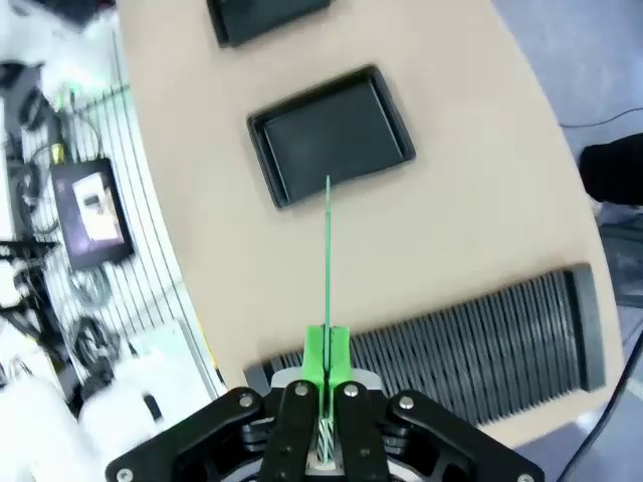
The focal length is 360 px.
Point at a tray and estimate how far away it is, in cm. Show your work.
Location: (340, 130)
Edge pixels: (259, 161), (395, 110)
Span in the image = sqrt((395 - 259)^2 + (161 - 110)^2) = 145 px
True span: about 19.1 cm
Depth = focal length * true span / span in the image = 360 * 19.1 / 145 = 47.4 cm
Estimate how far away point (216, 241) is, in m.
0.513
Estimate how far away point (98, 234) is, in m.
0.651
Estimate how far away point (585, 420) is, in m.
1.119
